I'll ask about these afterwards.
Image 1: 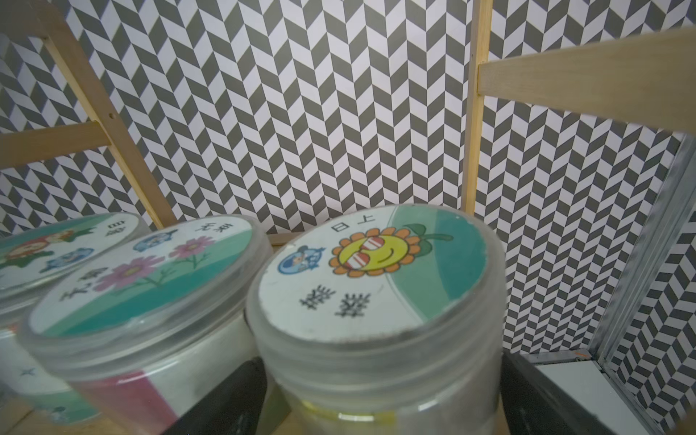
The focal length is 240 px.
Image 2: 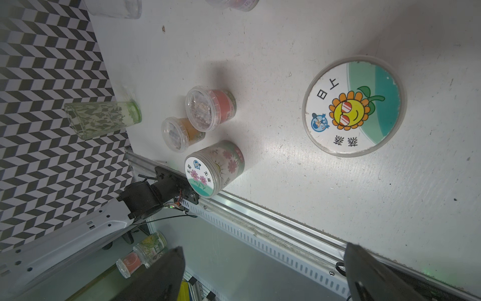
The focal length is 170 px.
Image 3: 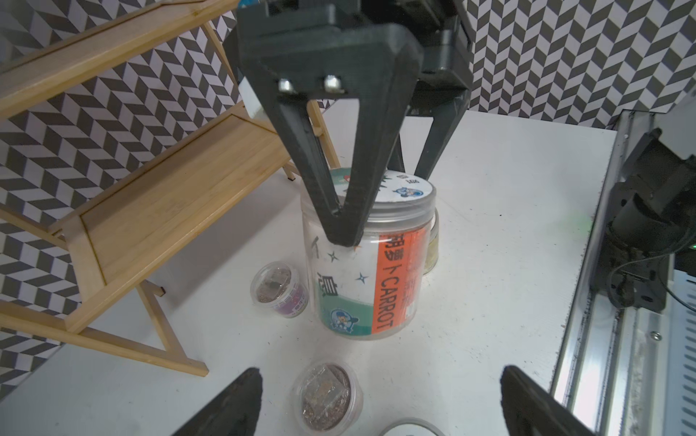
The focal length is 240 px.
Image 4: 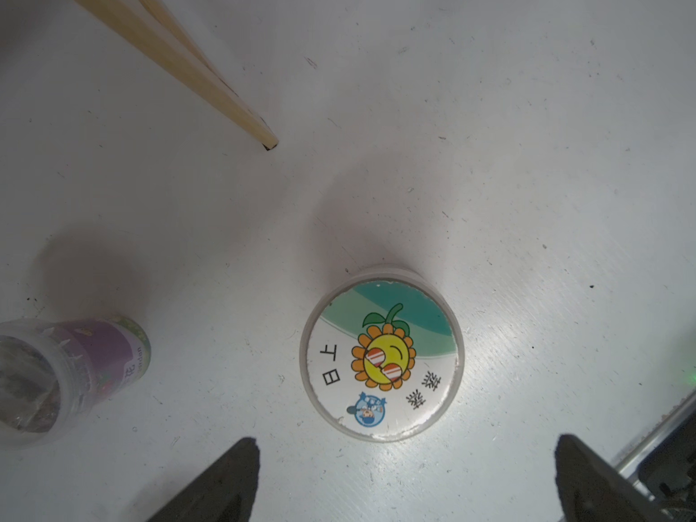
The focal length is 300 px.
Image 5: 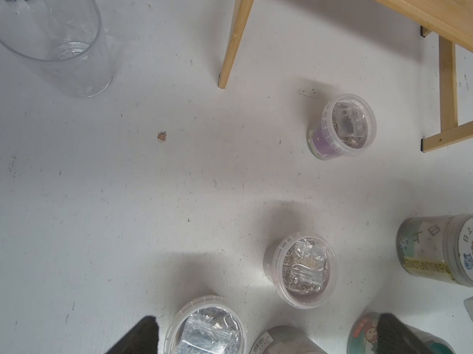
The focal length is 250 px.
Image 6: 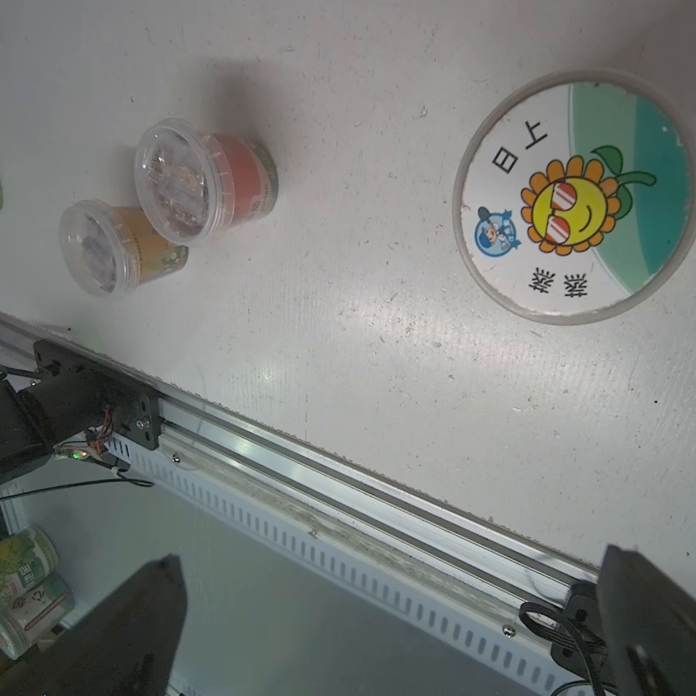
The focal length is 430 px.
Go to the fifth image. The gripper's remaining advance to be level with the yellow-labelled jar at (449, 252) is 16.9 centimeters.
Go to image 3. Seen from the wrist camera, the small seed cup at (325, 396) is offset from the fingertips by 4.4 centimeters to the left.
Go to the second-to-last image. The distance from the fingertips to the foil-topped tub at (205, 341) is 15.1 centimeters.
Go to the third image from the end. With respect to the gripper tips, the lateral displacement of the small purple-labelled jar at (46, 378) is 19.5 centimeters to the left.
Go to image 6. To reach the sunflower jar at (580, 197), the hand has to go right.
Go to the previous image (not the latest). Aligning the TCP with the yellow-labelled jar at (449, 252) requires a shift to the right.
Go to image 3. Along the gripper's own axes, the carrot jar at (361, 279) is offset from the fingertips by 0.3 centimeters to the left, 1.1 centimeters up and 4.1 centimeters forward.
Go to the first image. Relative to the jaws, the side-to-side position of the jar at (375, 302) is 0.3 centimeters to the right.
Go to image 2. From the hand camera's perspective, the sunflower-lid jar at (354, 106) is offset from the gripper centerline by 5.9 centimeters up.
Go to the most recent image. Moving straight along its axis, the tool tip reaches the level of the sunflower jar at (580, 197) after 9.2 centimeters.
